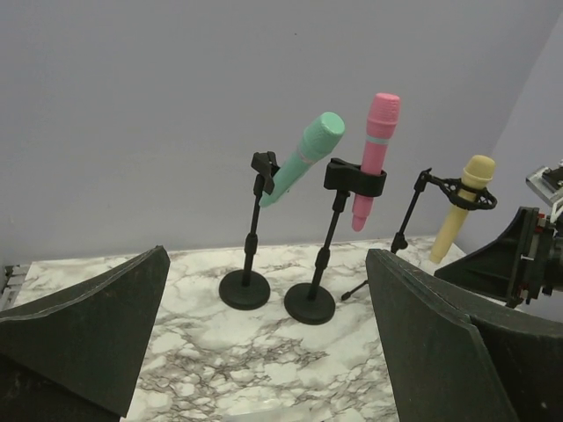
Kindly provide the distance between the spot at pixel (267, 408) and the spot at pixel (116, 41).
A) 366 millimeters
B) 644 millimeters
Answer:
B
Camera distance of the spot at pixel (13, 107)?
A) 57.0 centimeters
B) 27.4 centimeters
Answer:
A
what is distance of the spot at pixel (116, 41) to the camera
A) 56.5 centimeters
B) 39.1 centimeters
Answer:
A
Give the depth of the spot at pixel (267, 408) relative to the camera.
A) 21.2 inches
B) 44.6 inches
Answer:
A
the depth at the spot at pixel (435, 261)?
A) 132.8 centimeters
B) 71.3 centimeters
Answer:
B
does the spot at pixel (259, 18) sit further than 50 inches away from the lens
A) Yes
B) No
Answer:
B
